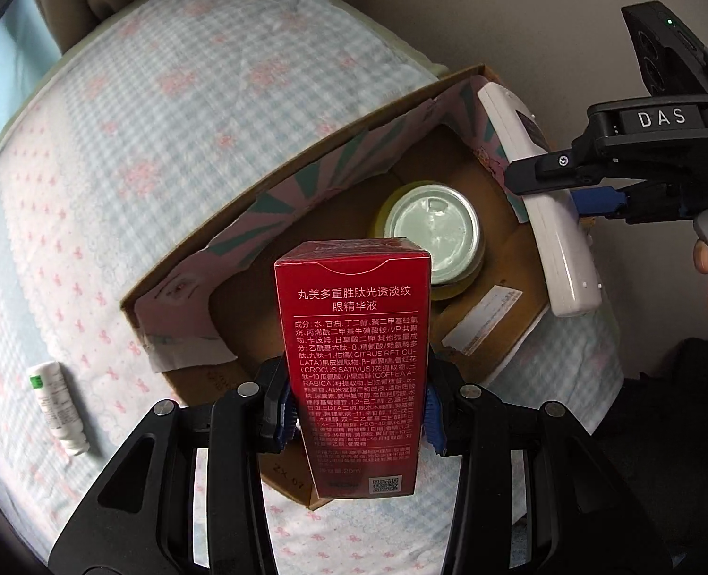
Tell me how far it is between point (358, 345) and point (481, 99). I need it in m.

I'd say 0.170 m.

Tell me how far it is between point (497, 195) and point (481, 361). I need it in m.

I'd say 0.183 m.

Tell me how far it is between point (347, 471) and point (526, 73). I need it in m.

I'd say 0.541 m.

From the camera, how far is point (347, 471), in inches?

That's 3.7 in.

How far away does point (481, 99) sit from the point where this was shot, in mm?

Depth: 145 mm.

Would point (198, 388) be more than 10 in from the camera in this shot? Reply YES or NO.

NO

